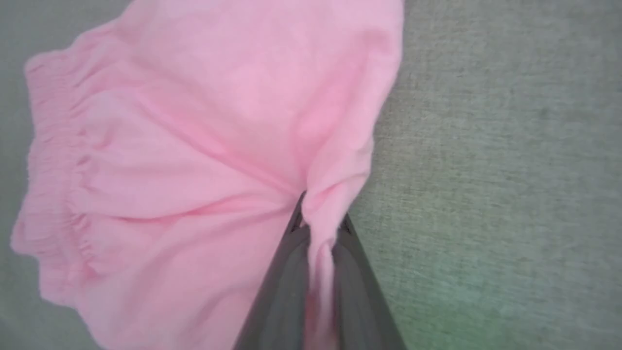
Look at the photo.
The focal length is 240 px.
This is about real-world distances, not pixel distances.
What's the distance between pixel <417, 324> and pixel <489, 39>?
around 0.113 m
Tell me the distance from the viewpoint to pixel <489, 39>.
around 0.092 m
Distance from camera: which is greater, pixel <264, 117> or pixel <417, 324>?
pixel <264, 117>
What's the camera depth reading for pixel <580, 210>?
around 0.075 m
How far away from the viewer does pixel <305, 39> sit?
around 0.123 m
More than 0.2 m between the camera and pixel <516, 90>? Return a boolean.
false
